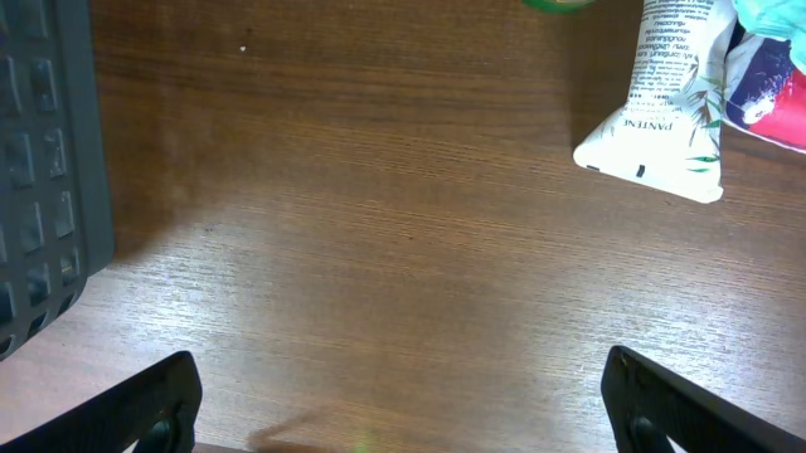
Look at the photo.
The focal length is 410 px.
vertical gripper-frame offset to the white Pantene sachet, in centimeters? Round it. Reply in plain English. -> In the wrist camera image, the vertical offset of the white Pantene sachet from the gripper's pointing line is 2 centimeters up.
How much do the fingers need to go left or right to get in line with the white Pantene sachet, in centimeters? Round it. Reply in plain English. -> The side-to-side move that centers the gripper on the white Pantene sachet is 13 centimeters to the right.
depth from camera for the white Pantene sachet
Report lengths in centimeters. Round it. Reply in plain English. -> The photo places the white Pantene sachet at a depth of 20 centimeters.
